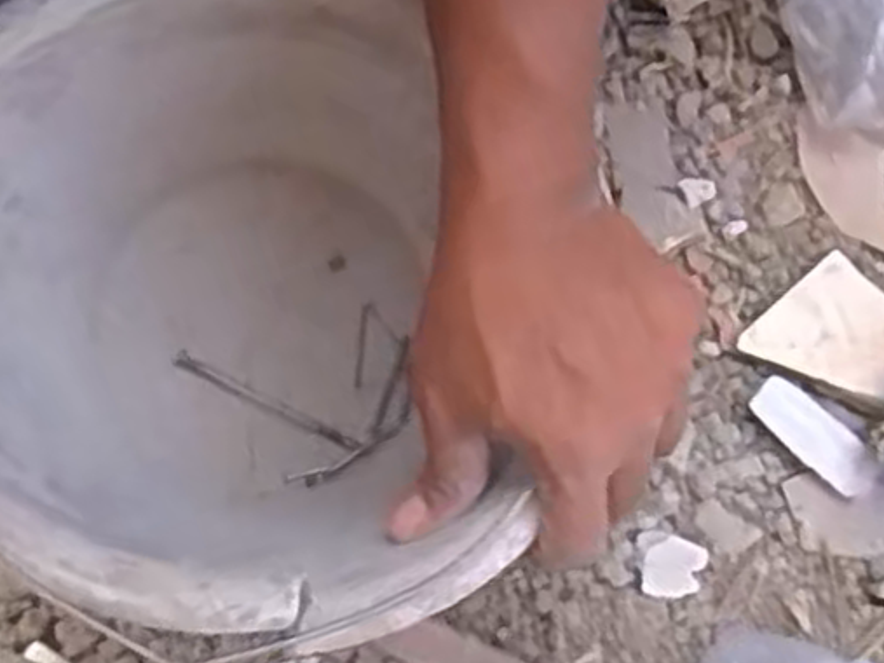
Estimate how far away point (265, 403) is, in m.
0.583
